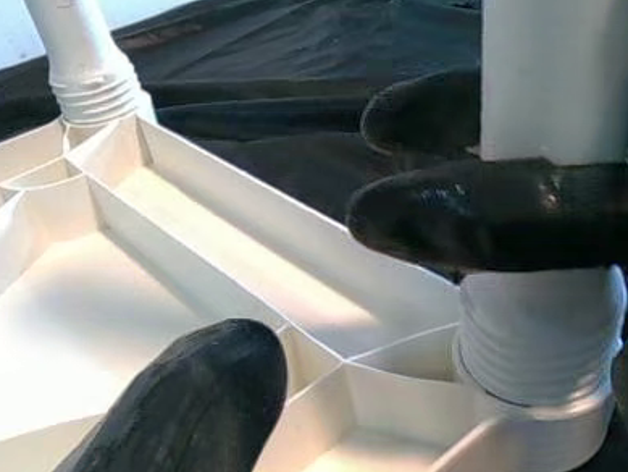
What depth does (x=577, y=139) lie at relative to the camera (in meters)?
0.144

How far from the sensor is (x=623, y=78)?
13.8 cm

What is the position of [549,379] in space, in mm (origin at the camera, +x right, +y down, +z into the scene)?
(66, 40, 176)

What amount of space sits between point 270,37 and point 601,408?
0.449 meters

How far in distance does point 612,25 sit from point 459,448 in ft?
0.355

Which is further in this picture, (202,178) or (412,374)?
(202,178)

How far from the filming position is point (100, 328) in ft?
0.881

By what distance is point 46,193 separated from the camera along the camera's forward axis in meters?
0.330

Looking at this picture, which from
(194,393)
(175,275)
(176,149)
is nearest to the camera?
(194,393)

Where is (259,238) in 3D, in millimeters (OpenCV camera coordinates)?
(-24, 2, 311)

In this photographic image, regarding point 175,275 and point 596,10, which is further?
point 175,275

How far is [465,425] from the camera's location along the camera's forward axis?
190 mm

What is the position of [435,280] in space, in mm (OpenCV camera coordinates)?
(42, 15, 224)

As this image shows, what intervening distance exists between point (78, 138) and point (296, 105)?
0.122 meters

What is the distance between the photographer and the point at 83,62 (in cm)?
38.3

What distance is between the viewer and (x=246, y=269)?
0.297 metres

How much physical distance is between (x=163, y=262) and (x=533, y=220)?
7.42 inches

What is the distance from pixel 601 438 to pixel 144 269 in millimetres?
201

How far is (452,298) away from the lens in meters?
0.218

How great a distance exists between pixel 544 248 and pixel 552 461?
78mm

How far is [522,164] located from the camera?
0.146 meters

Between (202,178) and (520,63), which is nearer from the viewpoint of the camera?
(520,63)

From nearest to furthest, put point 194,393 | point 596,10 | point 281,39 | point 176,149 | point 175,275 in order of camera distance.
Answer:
point 194,393 < point 596,10 < point 175,275 < point 176,149 < point 281,39
